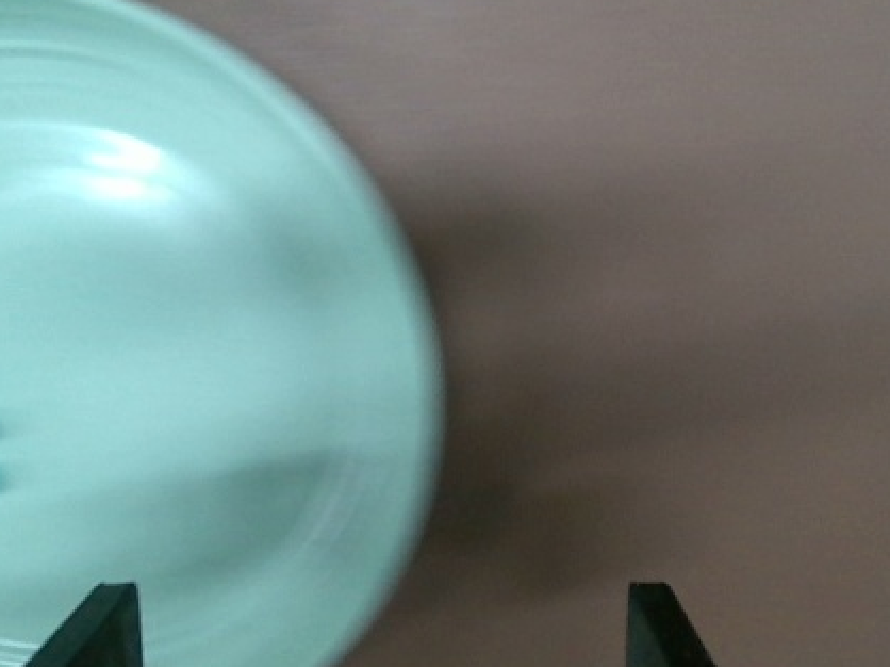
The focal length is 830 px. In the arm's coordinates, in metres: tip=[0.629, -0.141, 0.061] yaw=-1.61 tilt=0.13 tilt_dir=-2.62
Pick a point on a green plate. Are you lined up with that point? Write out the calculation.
Green plate: pixel (94, 327)
Spot straight below the gripper: (385, 498)
Gap right in the picture: about -0.073 m
Gap up in the picture: about 0.043 m
Picture right, in the arm's axes = (cos(yaw), sin(yaw)) = (cos(-1.61), sin(-1.61)) = (-0.039, -0.999)
Picture up, in the arm's axes = (-sin(yaw), cos(yaw)) = (0.999, -0.039)
Move = gap right * picture right + gap up * picture up = -0.073 * (-0.039, -0.999) + 0.043 * (0.999, -0.039) = (0.046, 0.071) m
Goal = tip + move = (0.629, -0.141) + (0.046, 0.071) = (0.675, -0.070) m
Distance to move = sqrt(0.046^2 + 0.071^2) = 0.085 m
Lined up (within 0.02 m)? 0.085 >= 0.02, so no
